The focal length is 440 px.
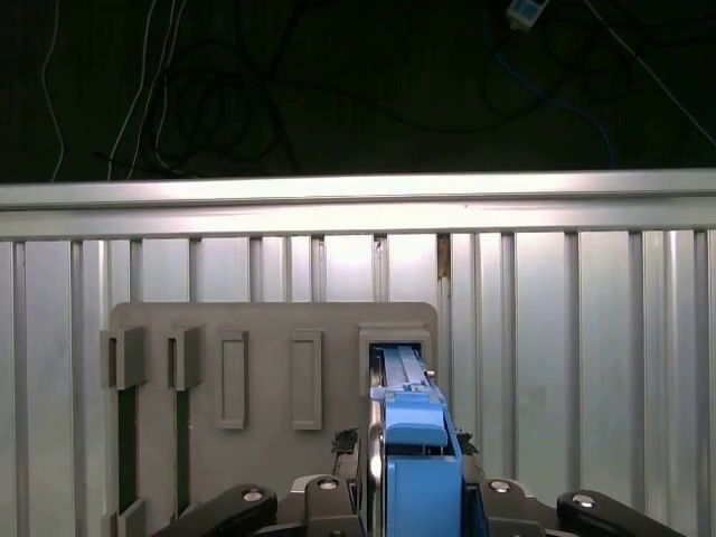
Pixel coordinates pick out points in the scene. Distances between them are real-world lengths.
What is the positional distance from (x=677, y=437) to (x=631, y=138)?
3.346 ft

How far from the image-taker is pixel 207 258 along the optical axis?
284mm

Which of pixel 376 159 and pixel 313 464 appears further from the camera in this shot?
pixel 376 159

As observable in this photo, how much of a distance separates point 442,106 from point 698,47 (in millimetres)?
634

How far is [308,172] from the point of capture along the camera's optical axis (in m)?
1.115

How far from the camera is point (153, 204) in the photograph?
285mm

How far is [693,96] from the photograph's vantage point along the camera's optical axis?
1.064m

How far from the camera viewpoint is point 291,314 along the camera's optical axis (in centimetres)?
27.4

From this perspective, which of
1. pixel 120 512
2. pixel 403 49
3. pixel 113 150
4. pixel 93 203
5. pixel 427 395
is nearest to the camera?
pixel 427 395

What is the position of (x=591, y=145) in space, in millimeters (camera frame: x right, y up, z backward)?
(571, 313, -1073)

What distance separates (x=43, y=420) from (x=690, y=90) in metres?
1.391

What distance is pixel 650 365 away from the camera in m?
0.274

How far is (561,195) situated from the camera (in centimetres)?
27.6

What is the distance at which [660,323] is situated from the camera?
10.79 inches

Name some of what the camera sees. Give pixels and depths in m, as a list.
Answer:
- ribbed metal counter (582, 336): 0.276 m
- grey plastic holder plate (269, 336): 0.274 m

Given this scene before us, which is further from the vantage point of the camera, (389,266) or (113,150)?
(113,150)

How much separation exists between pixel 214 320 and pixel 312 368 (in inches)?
2.70

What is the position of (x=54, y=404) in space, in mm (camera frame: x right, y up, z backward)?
(-199, -85, -287)
